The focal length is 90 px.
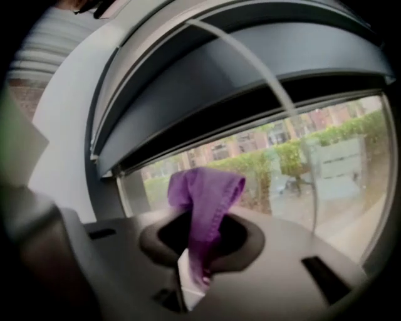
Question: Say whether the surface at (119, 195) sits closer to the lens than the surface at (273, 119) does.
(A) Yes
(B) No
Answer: B

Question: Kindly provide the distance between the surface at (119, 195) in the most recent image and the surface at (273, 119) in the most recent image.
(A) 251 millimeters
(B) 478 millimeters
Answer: B

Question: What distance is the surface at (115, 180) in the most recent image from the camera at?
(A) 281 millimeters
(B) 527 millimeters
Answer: A

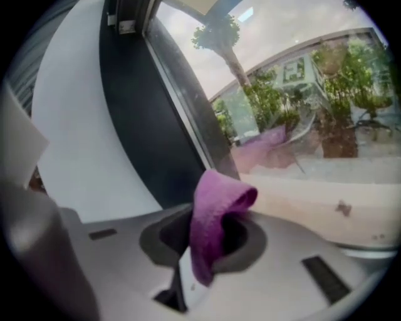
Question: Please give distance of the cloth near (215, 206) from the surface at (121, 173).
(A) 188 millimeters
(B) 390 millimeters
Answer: A

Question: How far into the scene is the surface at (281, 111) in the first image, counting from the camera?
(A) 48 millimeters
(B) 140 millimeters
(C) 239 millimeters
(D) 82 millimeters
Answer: D

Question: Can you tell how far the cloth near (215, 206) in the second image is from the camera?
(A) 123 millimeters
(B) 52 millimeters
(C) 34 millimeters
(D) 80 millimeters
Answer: D

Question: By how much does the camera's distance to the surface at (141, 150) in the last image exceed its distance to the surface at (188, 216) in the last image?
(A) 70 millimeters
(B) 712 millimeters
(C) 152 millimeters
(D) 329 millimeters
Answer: A

